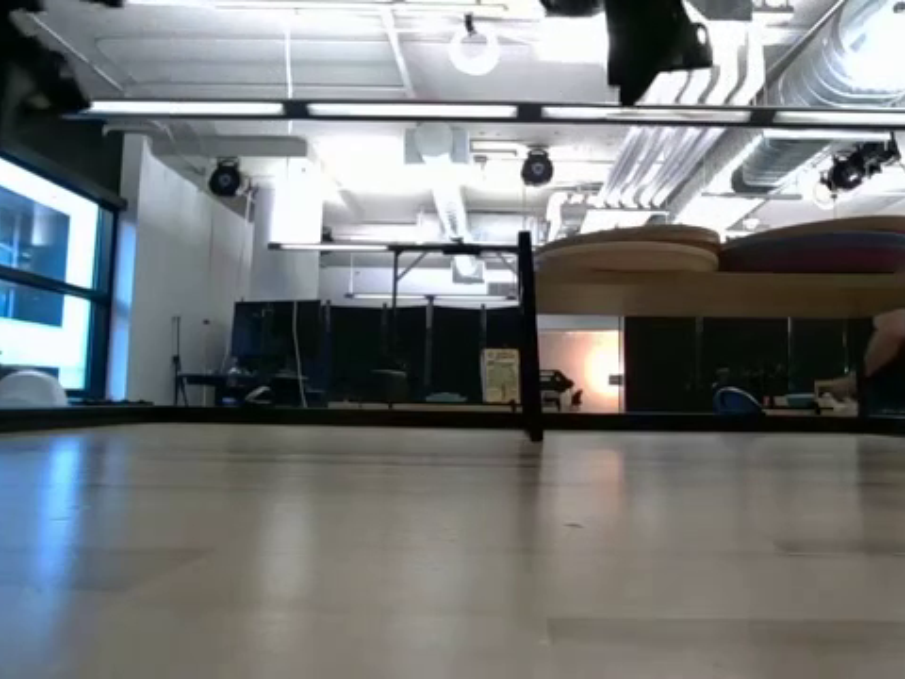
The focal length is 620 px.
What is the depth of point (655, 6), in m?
0.40
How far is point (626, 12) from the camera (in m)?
0.42
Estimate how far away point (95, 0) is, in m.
0.36
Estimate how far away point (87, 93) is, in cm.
39.2
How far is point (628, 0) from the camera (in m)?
0.42
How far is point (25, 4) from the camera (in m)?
0.35
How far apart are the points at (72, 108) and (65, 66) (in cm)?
3.3
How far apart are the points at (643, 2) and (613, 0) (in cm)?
2.4
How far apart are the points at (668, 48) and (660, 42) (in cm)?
0.7
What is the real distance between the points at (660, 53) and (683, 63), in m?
0.09
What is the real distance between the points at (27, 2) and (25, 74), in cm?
4.3
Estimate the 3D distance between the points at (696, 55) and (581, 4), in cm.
10.4
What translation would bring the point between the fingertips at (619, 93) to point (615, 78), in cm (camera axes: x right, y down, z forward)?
-0.5, -0.6, -1.1
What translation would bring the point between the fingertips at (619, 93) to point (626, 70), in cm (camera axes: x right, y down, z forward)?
0.2, -0.9, -1.5
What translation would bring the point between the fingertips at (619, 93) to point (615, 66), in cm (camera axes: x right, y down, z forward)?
-0.5, -1.4, -1.1
